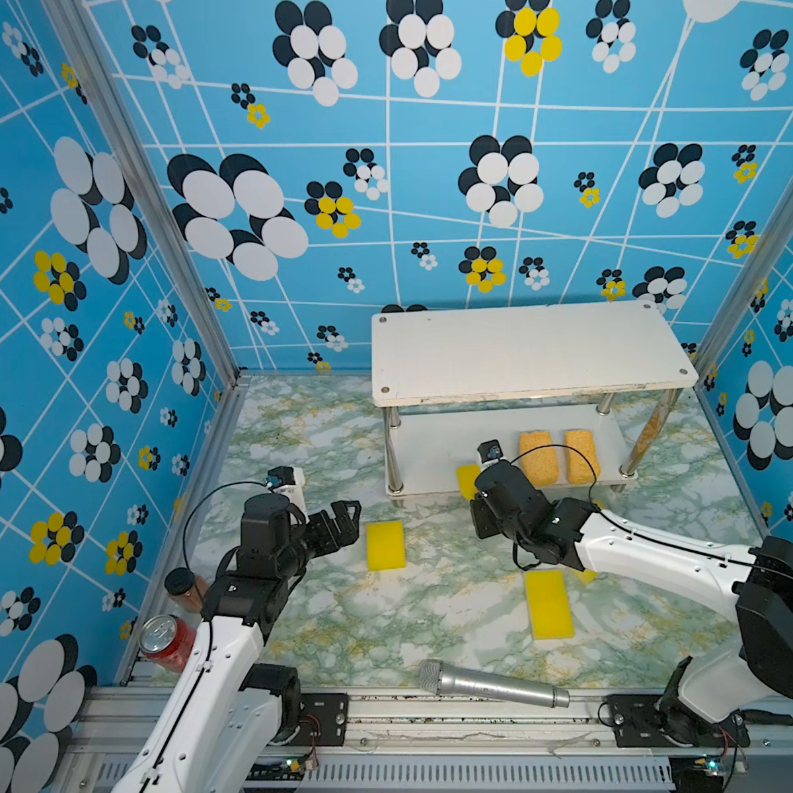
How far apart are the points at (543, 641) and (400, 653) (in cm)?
24.3
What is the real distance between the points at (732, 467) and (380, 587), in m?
0.83
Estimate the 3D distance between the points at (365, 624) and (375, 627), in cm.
1.8
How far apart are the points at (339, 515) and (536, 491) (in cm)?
29.5
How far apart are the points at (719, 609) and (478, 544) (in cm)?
50.4
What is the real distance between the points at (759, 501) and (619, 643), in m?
0.48
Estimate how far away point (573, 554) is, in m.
0.59
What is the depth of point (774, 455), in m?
0.99
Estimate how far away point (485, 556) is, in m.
0.93
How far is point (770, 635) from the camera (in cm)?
42.7
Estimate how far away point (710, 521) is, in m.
0.97
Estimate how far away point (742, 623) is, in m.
0.44
